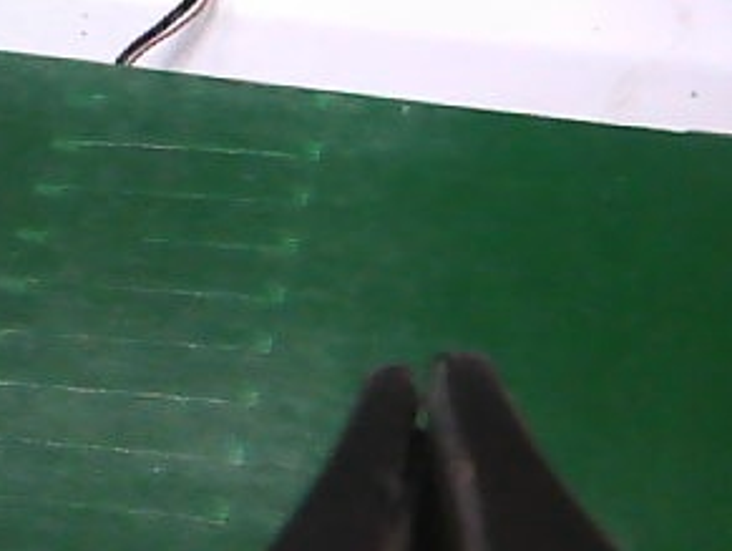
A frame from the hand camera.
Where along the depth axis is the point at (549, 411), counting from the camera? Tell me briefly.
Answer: The point at (549, 411) is at a depth of 32cm.
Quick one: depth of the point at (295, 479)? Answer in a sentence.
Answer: The photo places the point at (295, 479) at a depth of 32cm.
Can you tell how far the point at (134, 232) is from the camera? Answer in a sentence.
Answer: From where the picture was taken, the point at (134, 232) is about 35cm away.
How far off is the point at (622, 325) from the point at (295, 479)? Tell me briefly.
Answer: Straight-line distance, the point at (295, 479) to the point at (622, 325): 9cm.
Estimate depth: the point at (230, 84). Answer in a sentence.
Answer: The camera sees the point at (230, 84) at a depth of 37cm.
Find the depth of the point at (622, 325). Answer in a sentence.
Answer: In this image, the depth of the point at (622, 325) is roughly 32cm.
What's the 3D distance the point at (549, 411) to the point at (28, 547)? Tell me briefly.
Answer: Straight-line distance, the point at (549, 411) to the point at (28, 547): 13cm.
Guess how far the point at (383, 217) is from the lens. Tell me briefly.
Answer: From the lens, the point at (383, 217) is about 34cm away.
